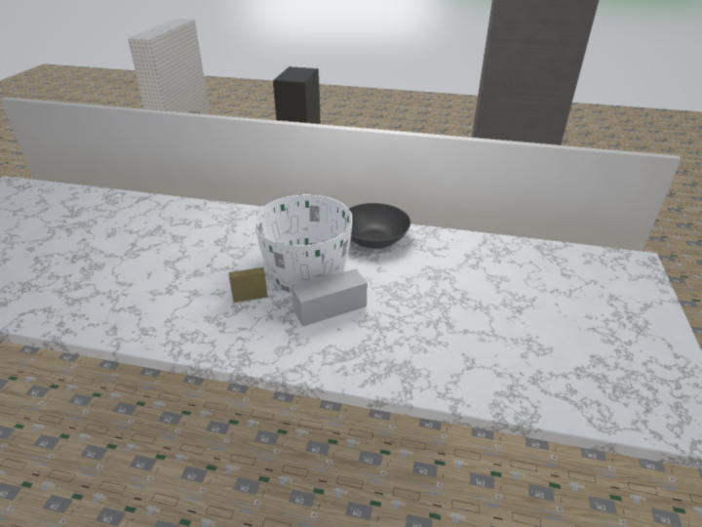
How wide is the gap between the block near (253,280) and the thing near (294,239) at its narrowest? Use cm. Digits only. 1.6
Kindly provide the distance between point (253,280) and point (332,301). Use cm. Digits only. 18.7
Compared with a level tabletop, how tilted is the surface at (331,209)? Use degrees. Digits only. 85
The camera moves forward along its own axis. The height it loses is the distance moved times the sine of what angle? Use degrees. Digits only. 36
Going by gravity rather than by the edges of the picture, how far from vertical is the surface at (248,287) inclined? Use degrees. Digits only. 0
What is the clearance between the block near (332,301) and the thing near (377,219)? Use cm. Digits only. 13.4
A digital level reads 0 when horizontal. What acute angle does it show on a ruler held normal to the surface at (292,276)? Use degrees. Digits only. 9
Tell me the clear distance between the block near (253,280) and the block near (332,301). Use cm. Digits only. 7.8
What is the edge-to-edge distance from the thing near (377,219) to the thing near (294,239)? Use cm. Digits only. 2.6
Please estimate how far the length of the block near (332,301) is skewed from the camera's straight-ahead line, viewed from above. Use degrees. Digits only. 64
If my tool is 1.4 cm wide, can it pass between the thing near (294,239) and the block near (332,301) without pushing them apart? yes
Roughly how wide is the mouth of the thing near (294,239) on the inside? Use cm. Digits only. 22.0
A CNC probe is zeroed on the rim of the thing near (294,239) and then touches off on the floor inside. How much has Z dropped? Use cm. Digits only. 14.8
